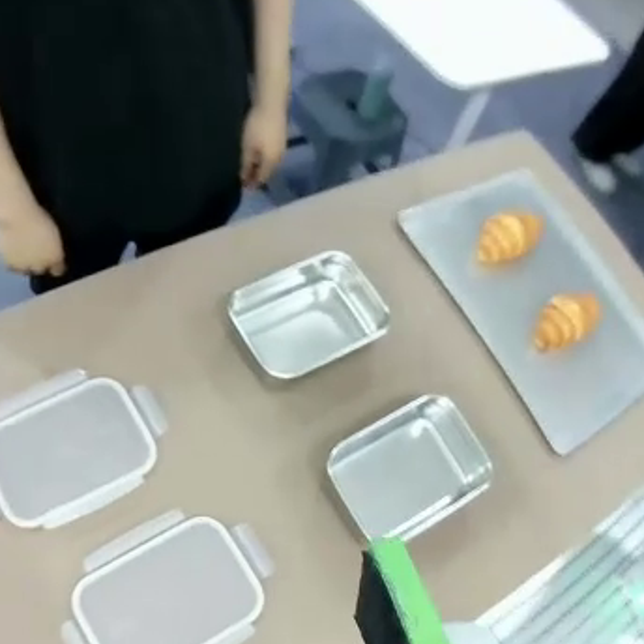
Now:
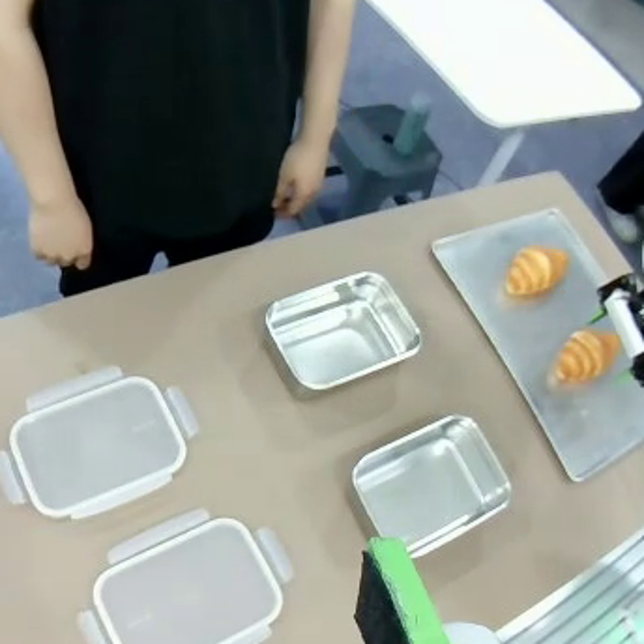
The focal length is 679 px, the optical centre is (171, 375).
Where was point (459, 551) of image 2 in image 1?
[443, 533]
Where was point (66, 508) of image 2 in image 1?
[38, 518]
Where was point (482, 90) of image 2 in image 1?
[444, 53]
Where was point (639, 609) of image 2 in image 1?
[634, 577]
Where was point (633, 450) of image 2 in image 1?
[619, 415]
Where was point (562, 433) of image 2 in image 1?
[544, 405]
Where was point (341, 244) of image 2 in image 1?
[305, 224]
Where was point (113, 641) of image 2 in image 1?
out of view
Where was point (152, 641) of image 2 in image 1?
out of view
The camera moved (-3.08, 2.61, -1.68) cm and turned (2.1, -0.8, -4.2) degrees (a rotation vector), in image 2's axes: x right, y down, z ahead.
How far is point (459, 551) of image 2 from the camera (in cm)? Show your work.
In image 1: (443, 533)
Lens distortion: too large to triangulate
Depth ≈ 75.4 cm
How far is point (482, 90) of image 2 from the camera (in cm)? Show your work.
In image 1: (444, 53)
Lens distortion: too large to triangulate
Depth ≈ 117.2 cm
